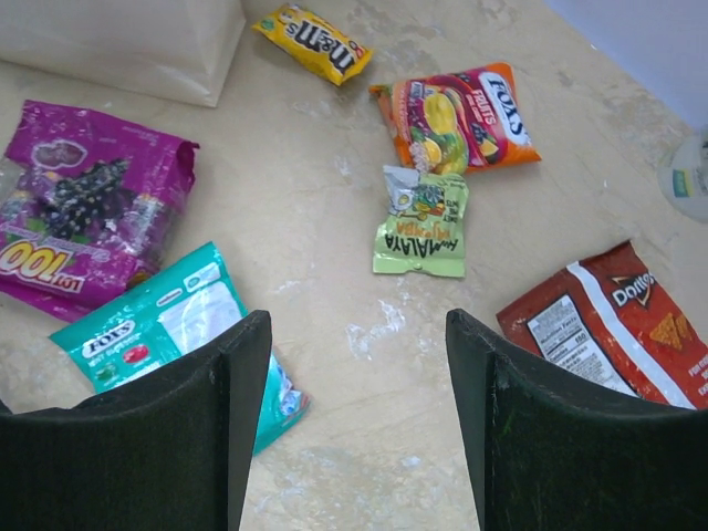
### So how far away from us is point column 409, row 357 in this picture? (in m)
0.393

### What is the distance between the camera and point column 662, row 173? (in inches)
18.6

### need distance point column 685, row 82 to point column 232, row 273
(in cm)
54.2

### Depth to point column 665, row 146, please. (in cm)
49.1

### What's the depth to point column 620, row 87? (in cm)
50.7

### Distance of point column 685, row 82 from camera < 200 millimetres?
No.

